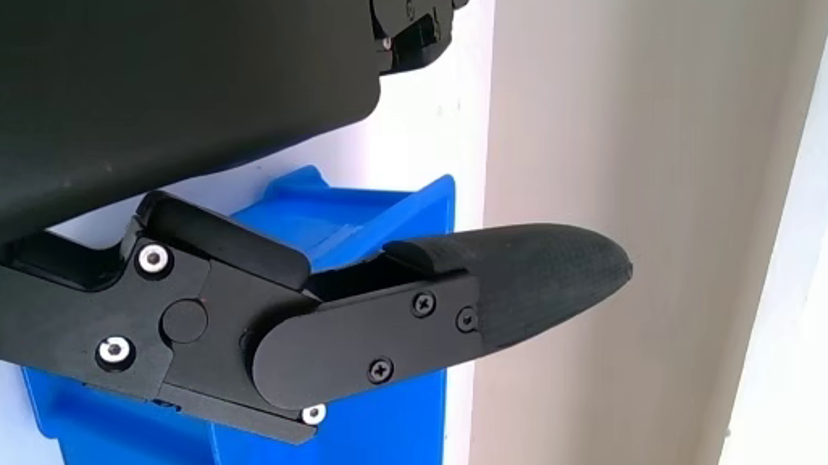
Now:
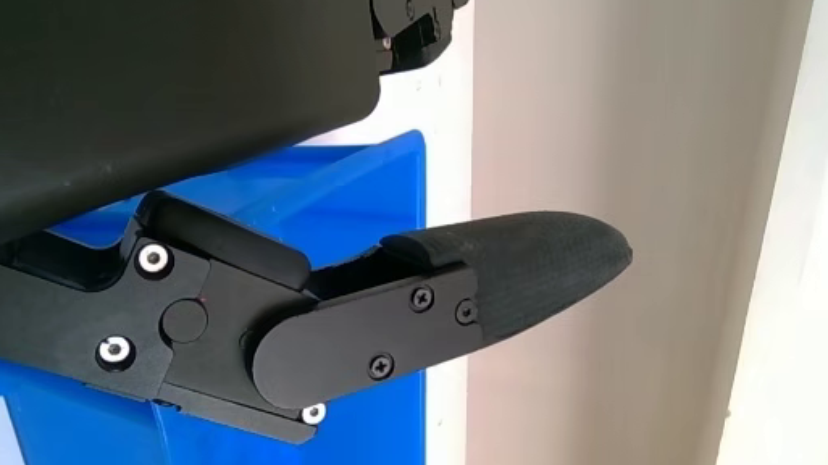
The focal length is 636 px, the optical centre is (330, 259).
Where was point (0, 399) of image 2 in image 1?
[55, 441]
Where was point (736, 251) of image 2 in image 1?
[740, 276]
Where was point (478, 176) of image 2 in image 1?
[489, 195]
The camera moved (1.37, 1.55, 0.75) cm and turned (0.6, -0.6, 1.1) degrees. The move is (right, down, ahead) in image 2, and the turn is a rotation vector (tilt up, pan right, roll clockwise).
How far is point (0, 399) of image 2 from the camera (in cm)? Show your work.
Match in image 1: (55, 441)
Lens distortion: small
Corrected for the turn = (55, 441) rotated by (-0.6, 0.6, -1.1) degrees = (66, 453)
Parallax in x = 66 - 0 = 66 px
Pixels from centre = 66 - 330 = -264 px
Depth = (focal length * move right - pixels from centre * move ahead) / parallax = (636 * 1.37 - (-264) * 0.75) / 66 = (871.32 - (-198)) / 66 = 1069.32 / 66 = 16.2 cm
